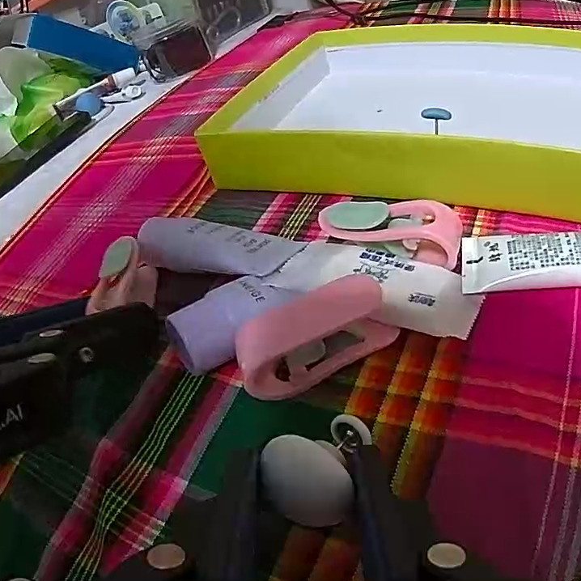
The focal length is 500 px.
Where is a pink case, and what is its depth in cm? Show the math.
Pixel: (344, 304)
Endpoints: (241, 370), (377, 309)
Size in pixels = sqrt((377 - 241)**2 + (370 - 309)**2) = 149 px
Physical size ~ 4.3 cm
Distance = focal length * physical size / size in pixels = 500 * 4.3 / 149 = 14.4 cm
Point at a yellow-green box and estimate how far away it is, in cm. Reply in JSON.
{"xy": [290, 133], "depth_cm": 20.5}
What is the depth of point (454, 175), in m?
0.185
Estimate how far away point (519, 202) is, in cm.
17.9
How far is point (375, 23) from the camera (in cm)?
41.6
